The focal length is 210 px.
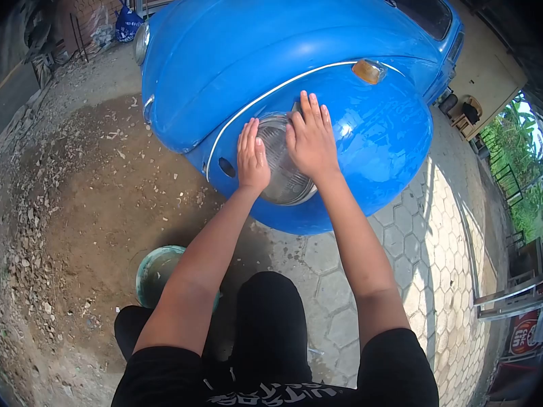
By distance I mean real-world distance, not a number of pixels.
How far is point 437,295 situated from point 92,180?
2.400 meters

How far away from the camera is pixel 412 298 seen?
100.4cm

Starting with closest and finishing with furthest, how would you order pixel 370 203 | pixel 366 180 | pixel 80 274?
pixel 366 180
pixel 370 203
pixel 80 274

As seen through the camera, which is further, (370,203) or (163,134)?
(163,134)

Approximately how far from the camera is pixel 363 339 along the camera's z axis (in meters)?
0.277

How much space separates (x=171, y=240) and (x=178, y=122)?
55.0 cm

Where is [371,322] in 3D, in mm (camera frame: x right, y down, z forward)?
(173, 200, 282)

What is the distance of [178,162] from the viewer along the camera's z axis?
3.320 feet

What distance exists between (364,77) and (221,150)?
1.521 feet

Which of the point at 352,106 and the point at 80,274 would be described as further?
the point at 80,274

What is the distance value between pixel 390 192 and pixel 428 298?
3.938ft

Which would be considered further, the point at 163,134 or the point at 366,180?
the point at 163,134

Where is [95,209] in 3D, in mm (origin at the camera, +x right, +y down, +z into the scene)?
(-901, 19, 788)

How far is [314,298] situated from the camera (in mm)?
877

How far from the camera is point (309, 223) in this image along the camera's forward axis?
60.8 centimetres

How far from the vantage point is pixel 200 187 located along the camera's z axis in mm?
995

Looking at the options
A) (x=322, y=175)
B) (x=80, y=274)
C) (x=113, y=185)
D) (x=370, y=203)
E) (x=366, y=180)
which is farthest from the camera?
(x=113, y=185)

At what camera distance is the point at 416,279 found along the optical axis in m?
1.072

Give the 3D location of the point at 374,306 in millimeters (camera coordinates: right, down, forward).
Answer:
(179, 174, 294)

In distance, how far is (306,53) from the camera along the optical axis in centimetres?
41.5

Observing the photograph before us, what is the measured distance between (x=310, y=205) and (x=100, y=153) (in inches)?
47.28

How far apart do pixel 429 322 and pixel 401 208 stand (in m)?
0.868

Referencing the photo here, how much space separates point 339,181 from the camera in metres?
0.379
